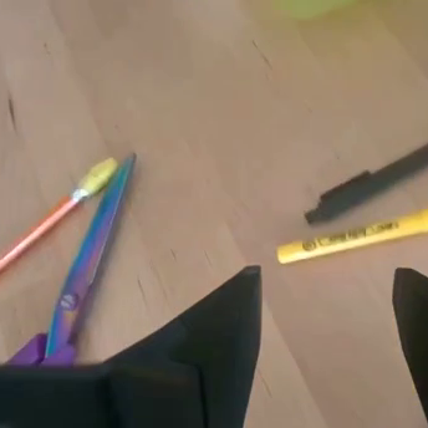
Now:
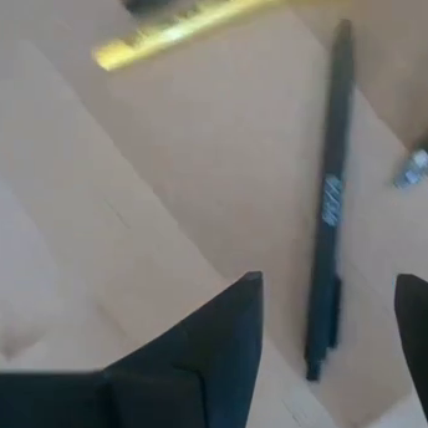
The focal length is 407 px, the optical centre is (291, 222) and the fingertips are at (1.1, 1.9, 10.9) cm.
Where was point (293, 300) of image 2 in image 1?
out of view
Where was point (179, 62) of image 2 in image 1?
[340, 267]
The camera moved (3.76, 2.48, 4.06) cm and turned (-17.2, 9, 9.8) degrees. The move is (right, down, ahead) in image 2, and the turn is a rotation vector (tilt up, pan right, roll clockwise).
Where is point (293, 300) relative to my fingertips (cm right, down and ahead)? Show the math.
Same point in image 1: out of view, so can't triangulate
Depth ≈ 17.1 cm
Right of the camera = (x − centre x) × depth ÷ focal length = (293 − 291) × 17.1 ÷ 407 = 0.1 cm
Down from the camera = (y − centre y) × depth ÷ focal length = (300 − 222) × 17.1 ÷ 407 = 3.3 cm
Offset = (right, down, depth) − fingertips = (0.1, 3.3, 17.1) − (1.1, 1.9, 10.9) = (-1.0, 1.4, 6.2) cm
Between the fingers? no
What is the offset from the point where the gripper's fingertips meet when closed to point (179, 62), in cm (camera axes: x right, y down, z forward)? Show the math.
Same point in image 1: (340, 267)
Lens distortion: small
Without the rotation = (340, 267) rotated by (17.2, -9, -9.8) degrees = (272, 141)
Disparity in x = 272 − 179 = 93 px
Pixels from centre = 272 − 291 = -19 px
Depth = (focal length × move right − pixels from centre × move ahead) ÷ disparity = (407 × 3.76 − (-19) × 4.06) ÷ 93 = (1530.32 − (-77.14)) ÷ 93 = 1607.46 ÷ 93 = 17.3 cm
Right of the camera = (x − centre x) × depth ÷ focal length = (179 − 291) × 17.3 ÷ 407 = -4.8 cm
Down from the camera = (y − centre y) × depth ÷ focal length = (62 − 222) × 17.3 ÷ 407 = -6.8 cm
Offset = (right, down, depth) − fingertips = (-4.8, -6.8, 17.3) − (1.1, 1.9, 10.9) = (-5.9, -8.7, 6.4) cm
Between the fingers? no
